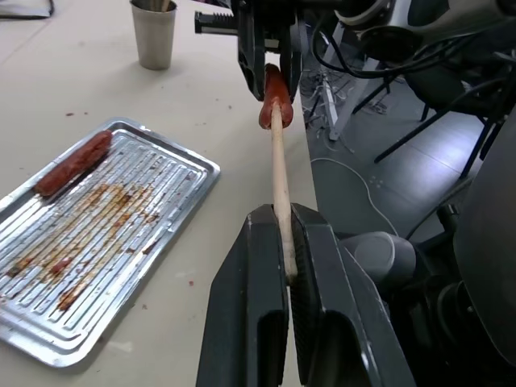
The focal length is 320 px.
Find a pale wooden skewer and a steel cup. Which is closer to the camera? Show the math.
Pale wooden skewer: pixel (278, 178), depth: about 10.9 cm
Steel cup: pixel (154, 32), depth: about 40.9 cm
Compare the depths: 10.9 < 40.9
Closer to the camera: pale wooden skewer
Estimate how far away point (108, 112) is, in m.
0.381
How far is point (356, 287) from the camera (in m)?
0.064
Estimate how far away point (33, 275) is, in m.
0.235
